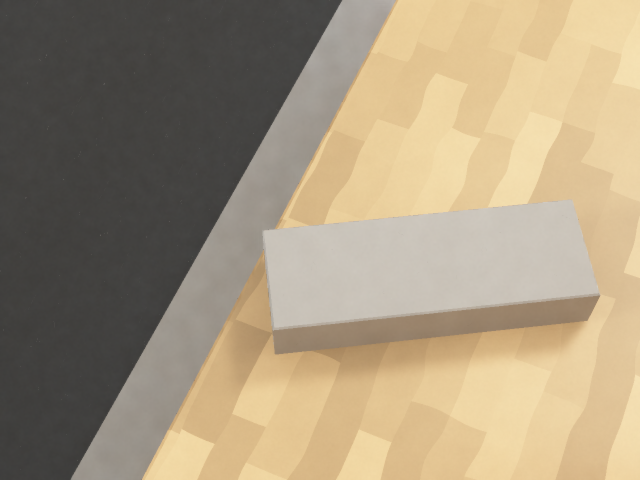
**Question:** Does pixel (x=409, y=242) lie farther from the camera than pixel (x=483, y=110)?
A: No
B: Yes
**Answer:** A: No

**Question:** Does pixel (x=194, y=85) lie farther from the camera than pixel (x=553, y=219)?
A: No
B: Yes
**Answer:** B: Yes

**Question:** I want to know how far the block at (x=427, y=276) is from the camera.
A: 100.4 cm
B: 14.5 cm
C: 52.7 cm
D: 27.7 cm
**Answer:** C: 52.7 cm

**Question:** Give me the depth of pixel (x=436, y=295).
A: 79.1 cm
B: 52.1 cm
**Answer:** B: 52.1 cm

